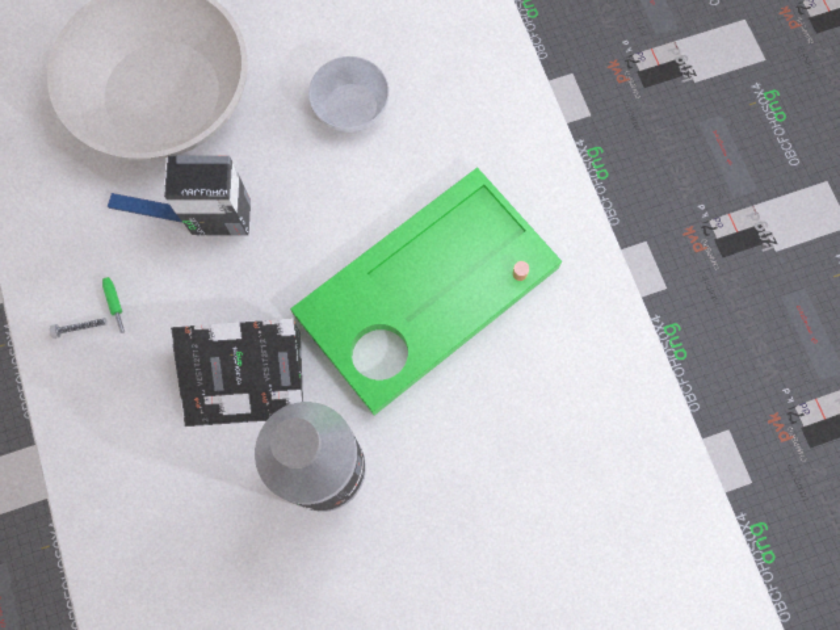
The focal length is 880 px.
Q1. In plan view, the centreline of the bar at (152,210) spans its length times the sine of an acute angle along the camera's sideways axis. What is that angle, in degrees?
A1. 78

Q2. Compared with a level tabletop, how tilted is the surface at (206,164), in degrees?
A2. 0

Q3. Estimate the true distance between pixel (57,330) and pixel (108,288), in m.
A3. 0.053

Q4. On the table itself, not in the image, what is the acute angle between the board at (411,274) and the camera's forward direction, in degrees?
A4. 52

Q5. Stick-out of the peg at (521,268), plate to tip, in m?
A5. 0.014

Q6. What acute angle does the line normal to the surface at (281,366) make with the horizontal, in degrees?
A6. 58

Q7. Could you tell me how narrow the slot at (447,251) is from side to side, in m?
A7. 0.054

